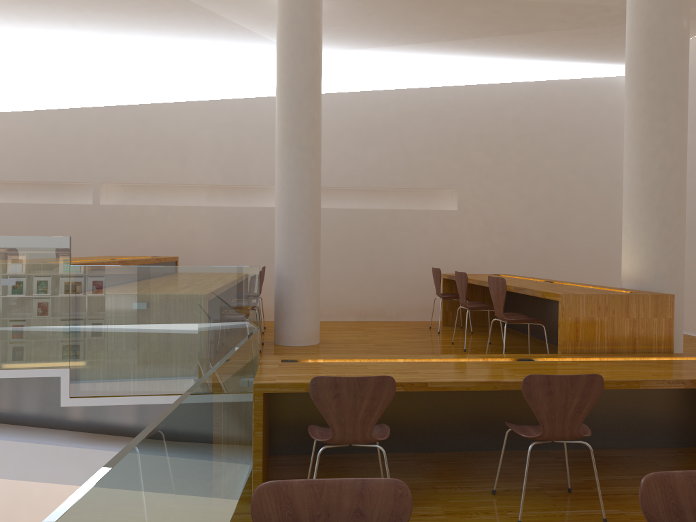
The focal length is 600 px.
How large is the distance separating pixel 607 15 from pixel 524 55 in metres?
1.40

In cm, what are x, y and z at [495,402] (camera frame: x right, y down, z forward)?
(92, 88, 377)

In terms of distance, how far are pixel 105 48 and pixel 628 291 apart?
6.30 m

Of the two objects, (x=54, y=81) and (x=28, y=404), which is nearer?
(x=28, y=404)

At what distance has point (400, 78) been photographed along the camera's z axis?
7.53 m

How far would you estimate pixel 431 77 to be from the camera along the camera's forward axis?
24.8 ft

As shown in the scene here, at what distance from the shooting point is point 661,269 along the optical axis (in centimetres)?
436

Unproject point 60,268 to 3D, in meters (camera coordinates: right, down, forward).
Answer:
(-1.67, 0.05, 3.49)

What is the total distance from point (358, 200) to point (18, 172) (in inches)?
159

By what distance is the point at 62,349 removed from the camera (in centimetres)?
350

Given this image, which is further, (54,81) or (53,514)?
(54,81)

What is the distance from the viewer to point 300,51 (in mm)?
5412

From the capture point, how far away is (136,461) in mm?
1481

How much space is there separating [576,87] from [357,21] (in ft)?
10.2

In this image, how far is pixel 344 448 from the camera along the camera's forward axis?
3.70 m

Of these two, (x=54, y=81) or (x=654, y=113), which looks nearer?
(x=654, y=113)

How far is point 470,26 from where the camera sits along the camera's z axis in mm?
6265

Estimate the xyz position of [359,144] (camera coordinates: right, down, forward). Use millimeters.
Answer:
(137, -1427, 7378)

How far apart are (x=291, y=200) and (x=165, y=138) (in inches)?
101

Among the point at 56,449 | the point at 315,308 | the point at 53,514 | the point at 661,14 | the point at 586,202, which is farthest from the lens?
the point at 586,202

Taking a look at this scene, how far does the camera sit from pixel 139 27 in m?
6.58

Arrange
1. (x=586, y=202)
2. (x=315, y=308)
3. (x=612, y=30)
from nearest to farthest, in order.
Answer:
1. (x=315, y=308)
2. (x=612, y=30)
3. (x=586, y=202)

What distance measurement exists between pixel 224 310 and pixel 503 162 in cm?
497
